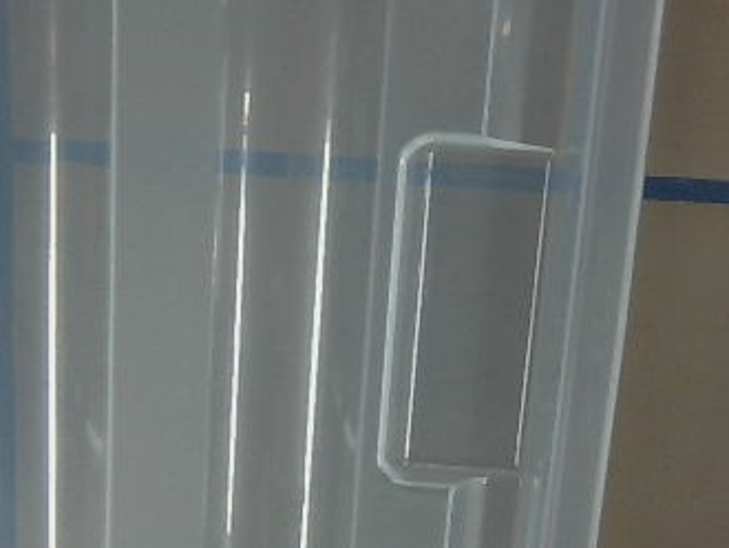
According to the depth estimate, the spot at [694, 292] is 43.5 cm from the camera.
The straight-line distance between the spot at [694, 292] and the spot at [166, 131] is 23.2 cm.
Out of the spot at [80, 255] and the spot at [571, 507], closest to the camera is the spot at [571, 507].
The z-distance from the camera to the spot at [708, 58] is 41.4 cm.
